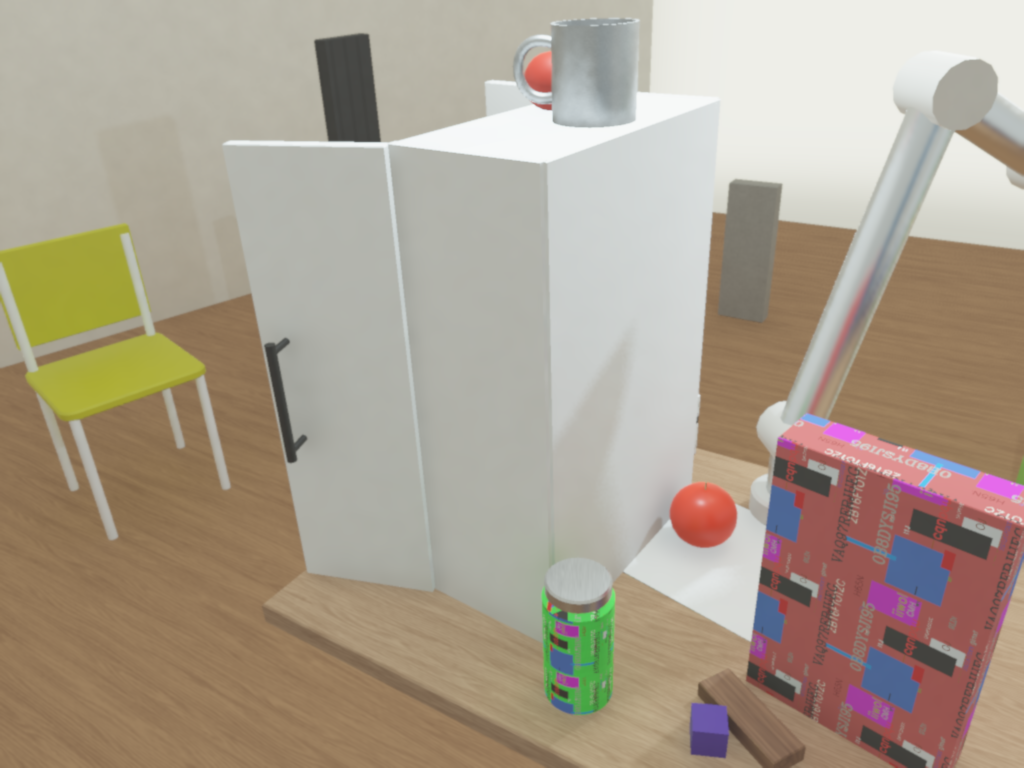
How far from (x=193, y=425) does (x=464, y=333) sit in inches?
107.44

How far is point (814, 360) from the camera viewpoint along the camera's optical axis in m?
0.941

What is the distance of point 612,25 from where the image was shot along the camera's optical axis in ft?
2.312

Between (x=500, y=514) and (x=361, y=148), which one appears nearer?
(x=361, y=148)

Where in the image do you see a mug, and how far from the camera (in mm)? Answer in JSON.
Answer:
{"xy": [587, 72], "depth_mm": 722}

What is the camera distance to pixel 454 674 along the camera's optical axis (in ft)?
2.751

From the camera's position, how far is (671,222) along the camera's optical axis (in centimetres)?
83.4

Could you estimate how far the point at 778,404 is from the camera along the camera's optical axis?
101.4 centimetres

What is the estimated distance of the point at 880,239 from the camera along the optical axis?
0.868 meters

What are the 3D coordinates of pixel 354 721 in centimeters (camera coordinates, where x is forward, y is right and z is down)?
(192.2, -37.0, 79.3)

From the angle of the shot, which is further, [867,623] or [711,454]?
[711,454]

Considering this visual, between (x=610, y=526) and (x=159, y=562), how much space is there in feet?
6.528

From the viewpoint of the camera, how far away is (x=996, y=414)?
119.39 inches

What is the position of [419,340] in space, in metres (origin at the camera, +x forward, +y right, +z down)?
(0.794, -0.090, -0.042)

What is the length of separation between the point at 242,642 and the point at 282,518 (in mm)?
538

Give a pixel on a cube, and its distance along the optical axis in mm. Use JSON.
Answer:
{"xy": [708, 730], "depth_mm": 730}

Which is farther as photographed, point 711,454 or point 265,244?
point 711,454

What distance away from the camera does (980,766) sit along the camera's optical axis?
2.371 ft

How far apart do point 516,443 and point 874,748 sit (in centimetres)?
42.1
